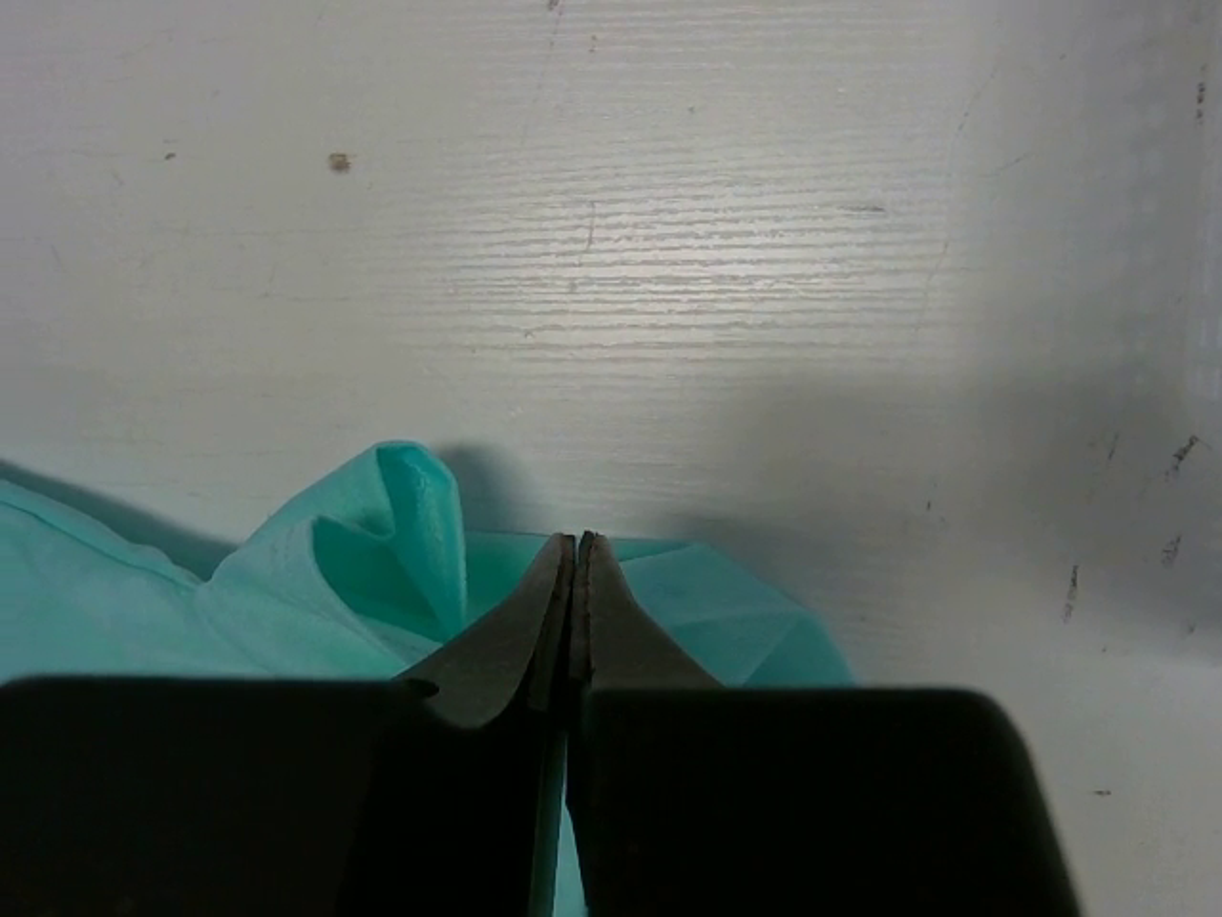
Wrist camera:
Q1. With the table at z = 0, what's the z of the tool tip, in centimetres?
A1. 6 cm

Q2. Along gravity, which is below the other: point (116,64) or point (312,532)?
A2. point (116,64)

